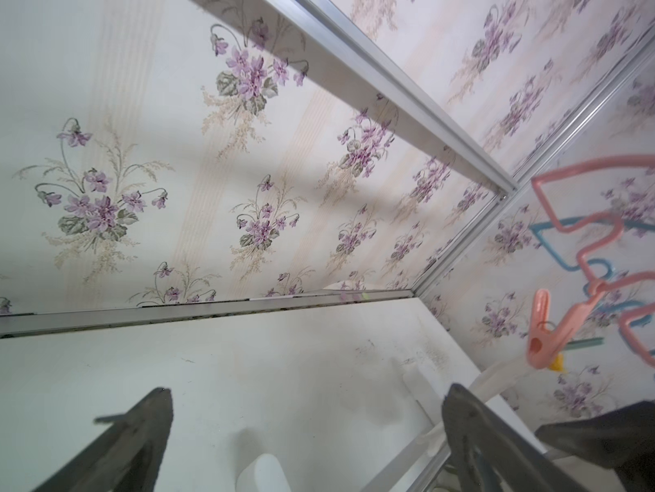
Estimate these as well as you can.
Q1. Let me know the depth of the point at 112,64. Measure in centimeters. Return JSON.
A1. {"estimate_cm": 21.5}

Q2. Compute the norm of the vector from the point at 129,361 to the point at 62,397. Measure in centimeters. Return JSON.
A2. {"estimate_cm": 6.2}

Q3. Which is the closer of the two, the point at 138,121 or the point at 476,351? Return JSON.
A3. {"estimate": "point at 138,121"}

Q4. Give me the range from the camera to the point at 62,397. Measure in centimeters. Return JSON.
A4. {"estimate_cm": 25.1}

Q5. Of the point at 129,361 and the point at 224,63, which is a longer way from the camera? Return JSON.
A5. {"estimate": "point at 129,361"}

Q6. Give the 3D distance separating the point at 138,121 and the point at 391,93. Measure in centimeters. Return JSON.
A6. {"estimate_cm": 27.5}

